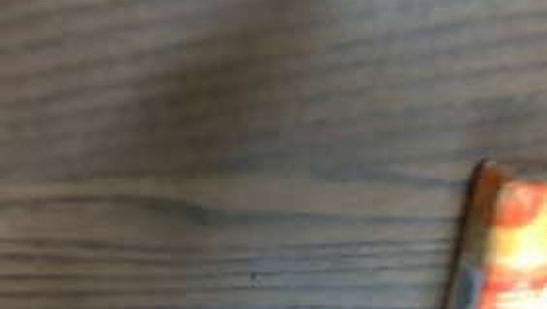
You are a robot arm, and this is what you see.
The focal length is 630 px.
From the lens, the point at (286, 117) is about 7.1 in away.
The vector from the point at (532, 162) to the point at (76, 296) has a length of 5.6 in.
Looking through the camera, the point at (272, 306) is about 7.7 in away.
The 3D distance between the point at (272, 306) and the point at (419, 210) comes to 2.1 in.
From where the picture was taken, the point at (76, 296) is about 7.8 in away.
